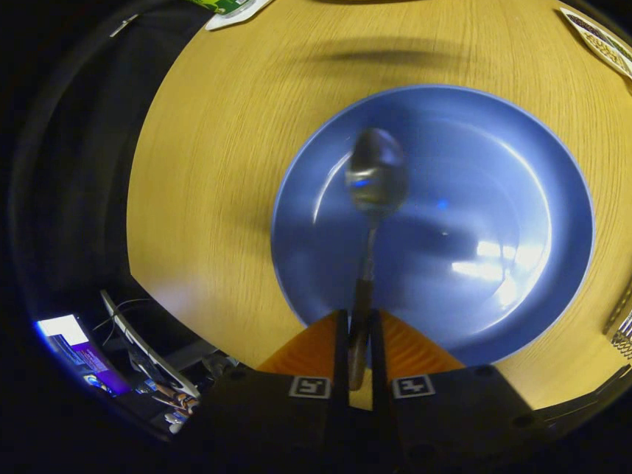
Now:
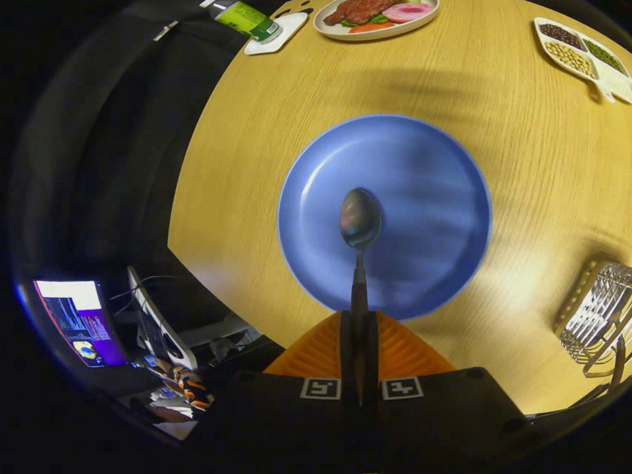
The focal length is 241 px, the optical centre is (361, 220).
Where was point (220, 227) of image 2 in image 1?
[186, 254]
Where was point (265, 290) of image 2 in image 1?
[265, 336]
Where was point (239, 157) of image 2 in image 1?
[198, 156]
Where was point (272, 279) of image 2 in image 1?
[272, 323]
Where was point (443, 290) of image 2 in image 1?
[520, 323]
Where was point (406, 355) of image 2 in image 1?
on the gripper
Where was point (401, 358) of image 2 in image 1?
on the gripper
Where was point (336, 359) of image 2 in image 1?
on the gripper
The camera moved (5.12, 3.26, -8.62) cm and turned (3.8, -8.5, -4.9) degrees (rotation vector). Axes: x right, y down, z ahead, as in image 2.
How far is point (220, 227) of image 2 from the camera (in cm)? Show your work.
In image 1: (186, 254)
Lens distortion: too large to triangulate
Depth ≈ 33.8 cm
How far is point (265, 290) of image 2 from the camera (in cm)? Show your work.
In image 1: (265, 336)
Lens distortion: too large to triangulate
Depth ≈ 29.7 cm
